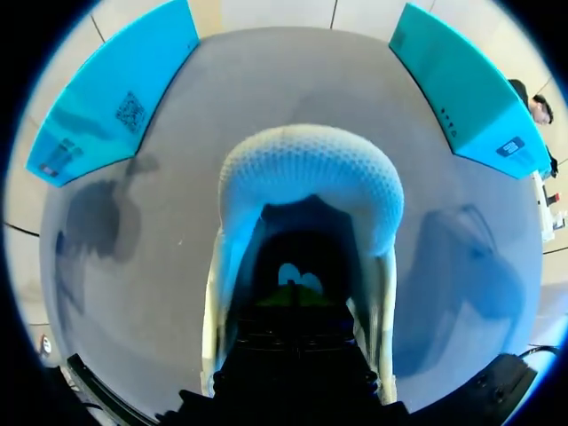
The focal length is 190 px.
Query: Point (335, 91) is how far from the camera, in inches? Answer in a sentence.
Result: Relative to the camera, point (335, 91) sits at a depth of 7.2 in.
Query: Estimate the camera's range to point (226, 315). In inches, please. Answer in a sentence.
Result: Relative to the camera, point (226, 315) sits at a depth of 2.6 in.
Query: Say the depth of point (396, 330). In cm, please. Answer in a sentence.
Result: The depth of point (396, 330) is 13.3 cm.
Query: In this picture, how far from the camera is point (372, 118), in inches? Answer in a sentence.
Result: From where the picture was taken, point (372, 118) is about 6.9 in away.
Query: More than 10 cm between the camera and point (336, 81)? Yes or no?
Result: yes
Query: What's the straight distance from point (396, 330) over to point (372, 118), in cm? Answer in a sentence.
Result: In the real scene, point (396, 330) and point (372, 118) are separated by 22.1 cm, point to point.
